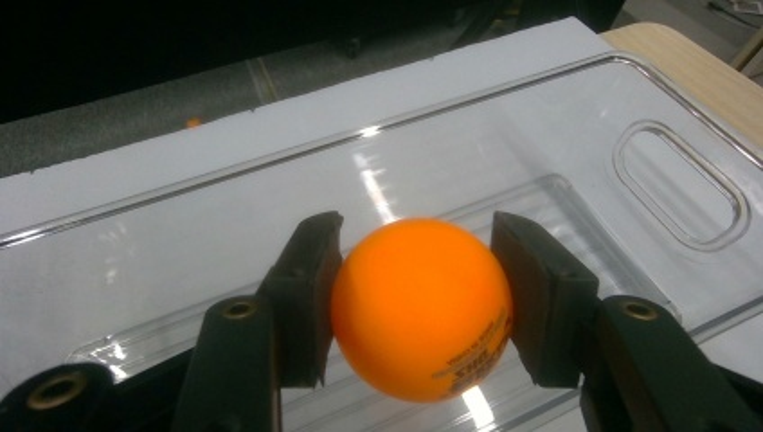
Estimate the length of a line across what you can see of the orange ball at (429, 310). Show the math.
Actual size ~ 3.7 cm
Endpoints: (332, 310), (511, 310)
Apparent size = 511 - 332 = 179 px
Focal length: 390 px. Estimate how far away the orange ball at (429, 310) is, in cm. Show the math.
Depth = focal length * actual size / apparent size = 390 * 3.7 / 179 = 8.1 cm
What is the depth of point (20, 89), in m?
0.98
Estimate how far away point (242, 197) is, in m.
0.21
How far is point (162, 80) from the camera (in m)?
1.11
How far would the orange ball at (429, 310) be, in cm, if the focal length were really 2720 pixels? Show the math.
Depth = focal length * actual size / apparent size = 2720 * 3.7 / 179 = 56.2 cm
